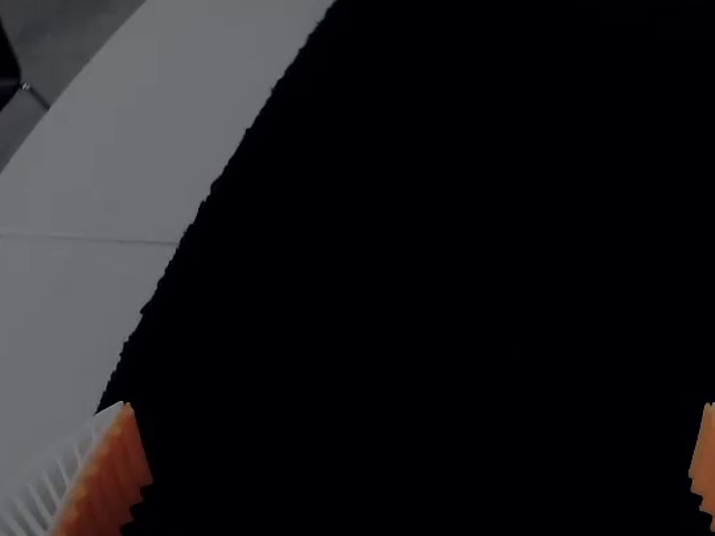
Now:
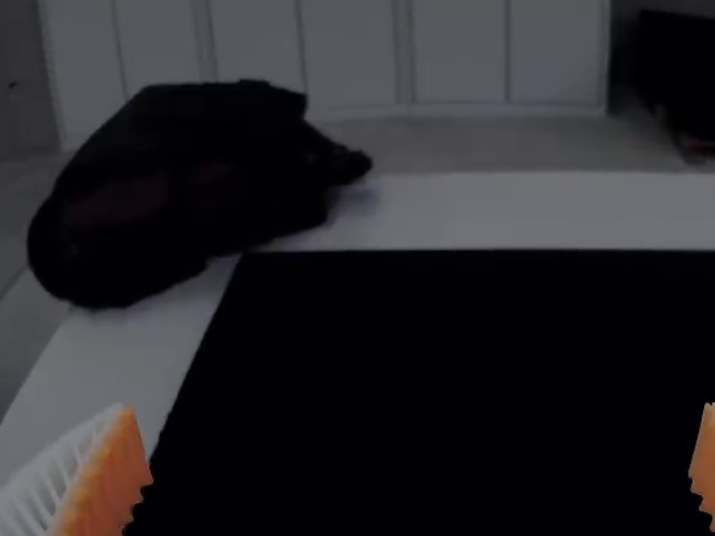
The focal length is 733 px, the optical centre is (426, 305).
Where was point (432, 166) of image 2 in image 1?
out of view
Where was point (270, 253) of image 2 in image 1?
out of view
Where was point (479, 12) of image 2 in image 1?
out of view
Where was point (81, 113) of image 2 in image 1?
out of view
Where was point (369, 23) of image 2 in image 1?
out of view
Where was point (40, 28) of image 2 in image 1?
out of view
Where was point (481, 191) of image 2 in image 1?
out of view
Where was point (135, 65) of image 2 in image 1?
out of view
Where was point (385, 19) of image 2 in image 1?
out of view
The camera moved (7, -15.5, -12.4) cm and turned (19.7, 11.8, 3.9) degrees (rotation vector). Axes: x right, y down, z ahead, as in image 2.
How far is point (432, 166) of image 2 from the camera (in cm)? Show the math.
Match in image 1: out of view, so can't triangulate
Estimated depth ≈ 295.8 cm
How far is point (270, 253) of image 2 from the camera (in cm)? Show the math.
Match in image 1: out of view, so can't triangulate
Estimated depth ≈ 85.5 cm
